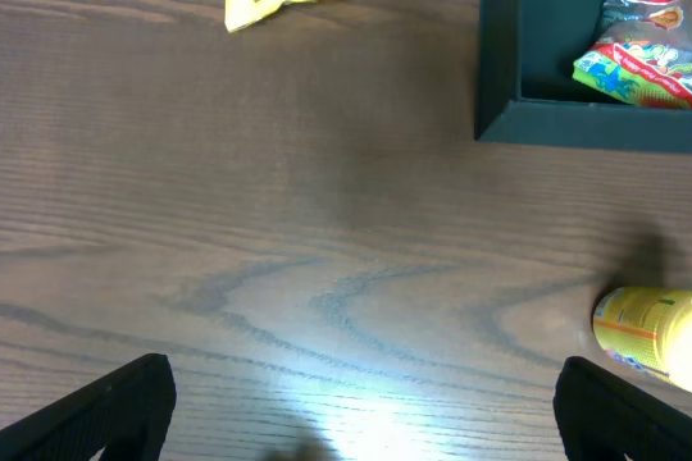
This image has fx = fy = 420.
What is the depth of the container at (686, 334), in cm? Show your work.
True size ≈ 5.1 cm
Opposite edges: (679, 386), (681, 290)
Apparent size = √((681 - 679)² + (386 - 290)²) = 96 px
Depth = focal length × true size / apparent size = 420 × 5.1 / 96 = 22.3 cm
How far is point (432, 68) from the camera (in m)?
0.320
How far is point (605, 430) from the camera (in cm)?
7.6
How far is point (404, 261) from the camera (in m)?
0.308
